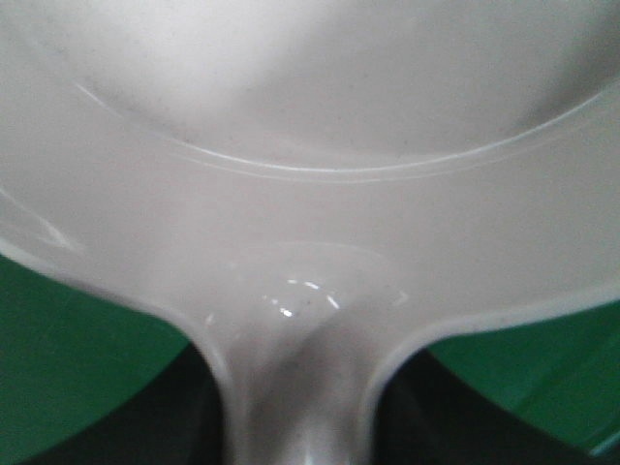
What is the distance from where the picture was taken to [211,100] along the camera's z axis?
122mm

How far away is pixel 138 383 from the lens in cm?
23.0

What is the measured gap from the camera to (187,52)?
0.117m

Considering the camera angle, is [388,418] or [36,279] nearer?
[388,418]

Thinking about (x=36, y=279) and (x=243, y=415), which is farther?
(x=36, y=279)

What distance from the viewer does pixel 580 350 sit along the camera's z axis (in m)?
0.187

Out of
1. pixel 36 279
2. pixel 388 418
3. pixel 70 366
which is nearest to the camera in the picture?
pixel 388 418

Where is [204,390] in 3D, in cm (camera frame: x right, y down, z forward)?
(-1.5, 2.9, 7.7)

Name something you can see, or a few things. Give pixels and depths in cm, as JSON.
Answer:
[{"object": "handle", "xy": [295, 387], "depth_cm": 8.8}, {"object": "pan", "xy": [310, 146], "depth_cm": 13.4}]

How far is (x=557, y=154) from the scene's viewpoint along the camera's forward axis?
110 millimetres

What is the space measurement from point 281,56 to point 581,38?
6.7cm

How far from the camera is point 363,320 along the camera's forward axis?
0.298 ft

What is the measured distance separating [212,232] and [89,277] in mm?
28

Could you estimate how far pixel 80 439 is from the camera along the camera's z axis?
64 mm

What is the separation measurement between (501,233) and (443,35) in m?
0.047

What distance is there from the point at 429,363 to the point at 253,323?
3.4 cm

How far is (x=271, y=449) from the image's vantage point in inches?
3.42

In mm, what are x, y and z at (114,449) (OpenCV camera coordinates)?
(-23, 30, 62)
